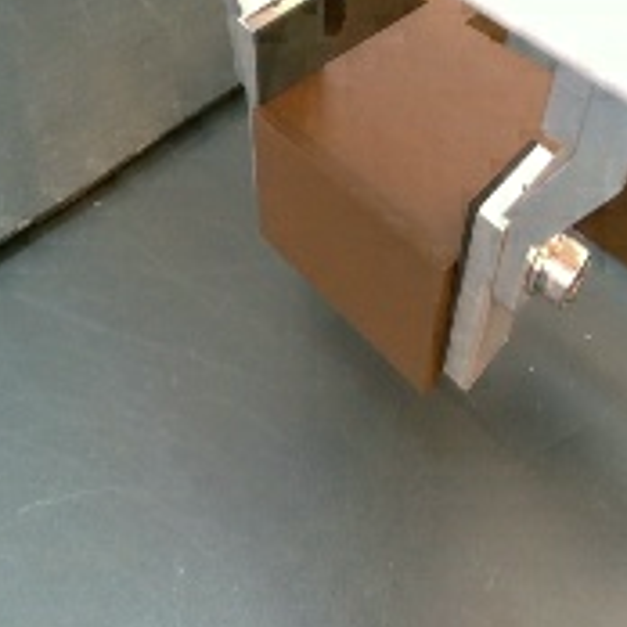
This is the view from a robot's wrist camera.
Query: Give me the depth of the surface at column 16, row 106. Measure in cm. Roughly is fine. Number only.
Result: 23
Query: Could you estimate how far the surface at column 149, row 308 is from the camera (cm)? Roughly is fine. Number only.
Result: 21
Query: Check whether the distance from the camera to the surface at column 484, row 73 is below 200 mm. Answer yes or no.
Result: yes
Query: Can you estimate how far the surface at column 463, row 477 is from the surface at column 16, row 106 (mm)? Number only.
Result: 198
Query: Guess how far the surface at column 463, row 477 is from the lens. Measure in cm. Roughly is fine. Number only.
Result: 17
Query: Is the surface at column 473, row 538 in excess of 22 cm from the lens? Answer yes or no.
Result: no
